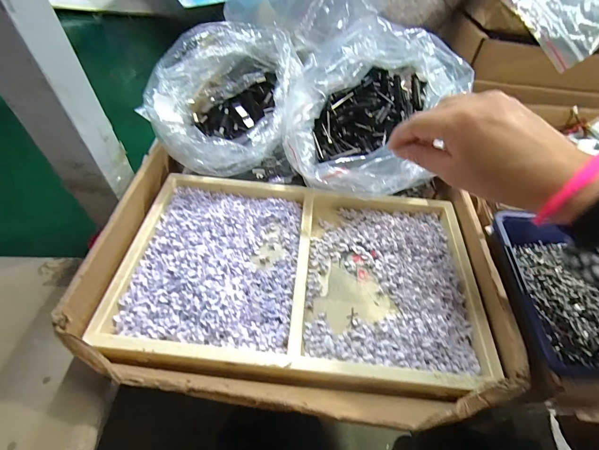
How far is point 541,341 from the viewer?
22.4cm

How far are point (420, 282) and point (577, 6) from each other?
39.5 centimetres

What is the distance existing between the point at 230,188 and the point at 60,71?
17.6 centimetres

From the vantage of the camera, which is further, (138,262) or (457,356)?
(138,262)

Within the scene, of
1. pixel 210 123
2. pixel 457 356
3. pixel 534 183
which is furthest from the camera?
pixel 210 123

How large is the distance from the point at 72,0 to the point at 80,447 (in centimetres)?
91.5

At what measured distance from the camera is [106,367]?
0.697 feet

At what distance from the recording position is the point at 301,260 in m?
0.291

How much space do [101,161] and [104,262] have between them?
86 millimetres

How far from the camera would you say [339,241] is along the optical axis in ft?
1.083

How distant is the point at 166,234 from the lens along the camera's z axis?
30.7 cm

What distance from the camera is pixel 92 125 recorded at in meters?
0.253

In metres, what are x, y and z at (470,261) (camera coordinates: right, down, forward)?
(0.168, 0.036, 0.304)

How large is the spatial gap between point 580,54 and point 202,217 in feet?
1.522

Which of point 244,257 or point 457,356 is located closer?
point 457,356

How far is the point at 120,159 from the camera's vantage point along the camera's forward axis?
0.293 meters

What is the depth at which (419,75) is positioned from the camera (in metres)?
0.348

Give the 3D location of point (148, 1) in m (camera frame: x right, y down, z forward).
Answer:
(-0.387, -0.571, 0.790)

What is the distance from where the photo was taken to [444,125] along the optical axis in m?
0.215

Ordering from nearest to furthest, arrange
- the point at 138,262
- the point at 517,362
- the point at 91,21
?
the point at 517,362, the point at 138,262, the point at 91,21

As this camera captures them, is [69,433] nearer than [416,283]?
Yes

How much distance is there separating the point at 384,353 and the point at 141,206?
10.66 inches

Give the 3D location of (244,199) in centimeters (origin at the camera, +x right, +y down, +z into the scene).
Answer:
(-6.3, -2.9, 35.3)
